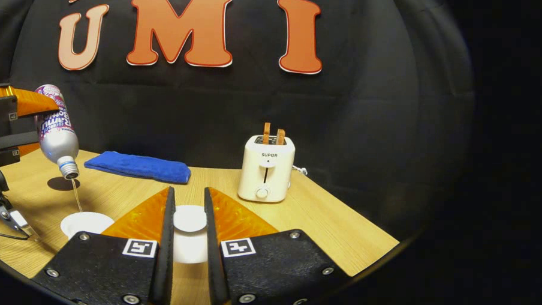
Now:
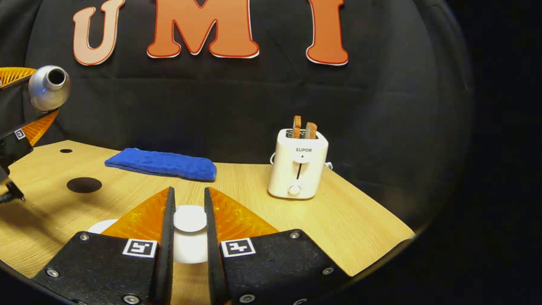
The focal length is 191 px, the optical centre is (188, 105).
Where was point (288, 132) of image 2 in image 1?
[259, 139]
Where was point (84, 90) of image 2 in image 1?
[67, 94]
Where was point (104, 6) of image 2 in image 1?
[88, 13]
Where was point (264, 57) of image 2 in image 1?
[237, 66]
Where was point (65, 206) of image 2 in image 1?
[46, 203]
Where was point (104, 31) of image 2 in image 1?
[88, 37]
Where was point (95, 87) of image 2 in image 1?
[77, 91]
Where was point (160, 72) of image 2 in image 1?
[138, 79]
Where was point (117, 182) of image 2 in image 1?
[94, 182]
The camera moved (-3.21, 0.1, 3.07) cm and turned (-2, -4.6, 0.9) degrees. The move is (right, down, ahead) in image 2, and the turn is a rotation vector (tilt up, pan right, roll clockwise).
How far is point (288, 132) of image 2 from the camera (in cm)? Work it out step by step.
Match in image 1: (259, 139)
Lens distortion: too large to triangulate
Depth: about 48.1 cm
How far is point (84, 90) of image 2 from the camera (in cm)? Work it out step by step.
Match in image 1: (67, 94)
Lens distortion: too large to triangulate
Depth: about 75.3 cm
